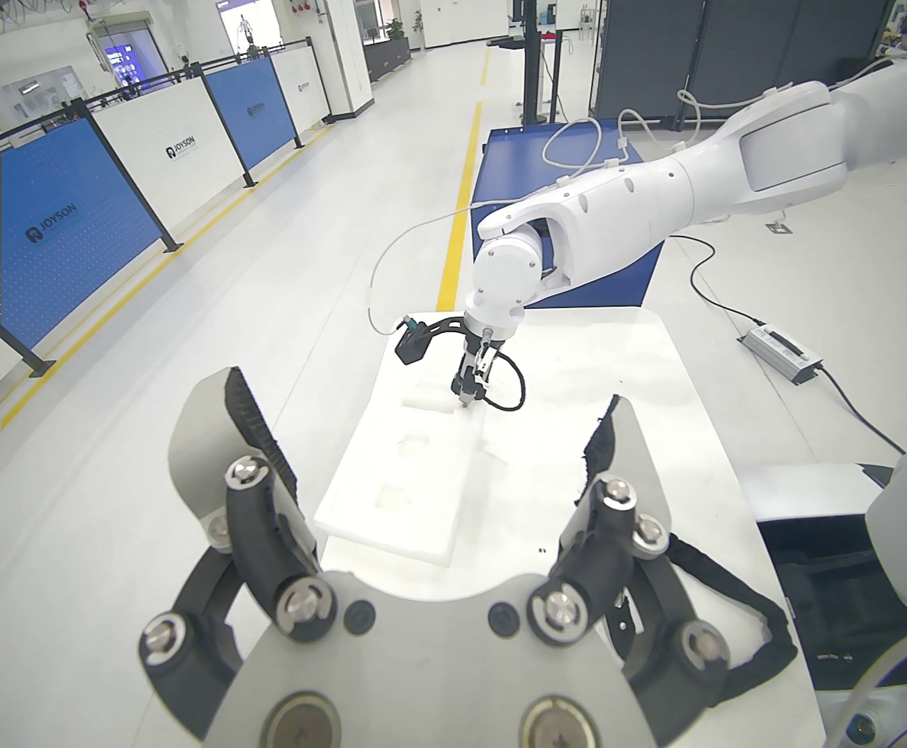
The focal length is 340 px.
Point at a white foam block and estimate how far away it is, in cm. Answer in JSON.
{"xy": [395, 491], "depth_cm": 50.4}
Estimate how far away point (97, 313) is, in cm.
237.0
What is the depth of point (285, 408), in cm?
149.8
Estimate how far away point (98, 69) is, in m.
3.187
